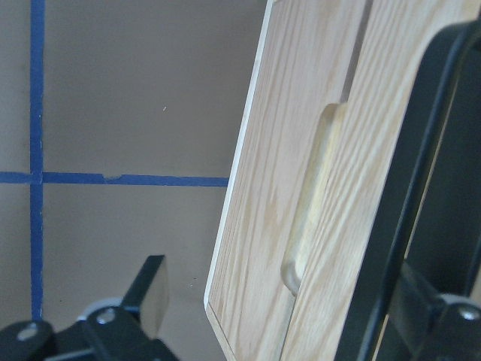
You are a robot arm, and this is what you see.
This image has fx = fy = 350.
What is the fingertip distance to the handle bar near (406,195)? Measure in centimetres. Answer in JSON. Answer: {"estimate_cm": 6.7}
